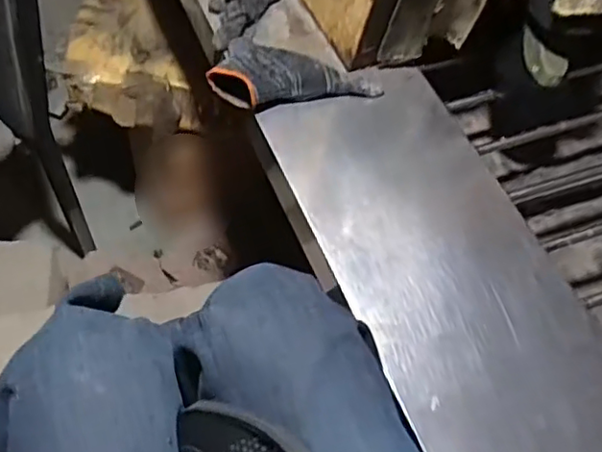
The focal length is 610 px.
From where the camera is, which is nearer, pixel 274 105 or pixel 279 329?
pixel 279 329

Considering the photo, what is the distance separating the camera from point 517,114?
79.4 cm

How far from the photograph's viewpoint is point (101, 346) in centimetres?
39.7

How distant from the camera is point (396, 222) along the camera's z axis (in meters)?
0.627

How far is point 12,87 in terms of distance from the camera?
0.855 meters

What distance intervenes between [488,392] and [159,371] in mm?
298

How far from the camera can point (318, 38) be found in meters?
0.749

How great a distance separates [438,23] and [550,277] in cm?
29.1

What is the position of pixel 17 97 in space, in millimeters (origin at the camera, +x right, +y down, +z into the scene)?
(-429, -196, 874)

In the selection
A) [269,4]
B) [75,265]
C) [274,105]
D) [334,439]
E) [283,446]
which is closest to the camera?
[283,446]

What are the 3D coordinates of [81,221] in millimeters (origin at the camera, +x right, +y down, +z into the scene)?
(-442, -10, 1172)

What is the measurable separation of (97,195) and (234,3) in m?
0.760

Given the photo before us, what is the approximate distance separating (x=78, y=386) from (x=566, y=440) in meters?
0.414

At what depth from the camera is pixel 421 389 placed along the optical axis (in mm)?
547

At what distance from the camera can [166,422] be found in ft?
1.308

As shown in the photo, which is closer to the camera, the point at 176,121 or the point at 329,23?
the point at 329,23

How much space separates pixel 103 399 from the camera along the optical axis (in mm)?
376

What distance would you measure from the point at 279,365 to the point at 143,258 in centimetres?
96.1

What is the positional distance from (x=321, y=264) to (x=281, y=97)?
194mm

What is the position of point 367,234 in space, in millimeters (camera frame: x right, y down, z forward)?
(61, 8, 615)

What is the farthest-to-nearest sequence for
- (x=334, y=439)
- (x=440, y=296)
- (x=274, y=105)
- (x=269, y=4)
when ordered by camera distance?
(x=269, y=4)
(x=274, y=105)
(x=440, y=296)
(x=334, y=439)

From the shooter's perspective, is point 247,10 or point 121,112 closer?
point 247,10

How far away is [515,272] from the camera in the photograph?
62.8cm
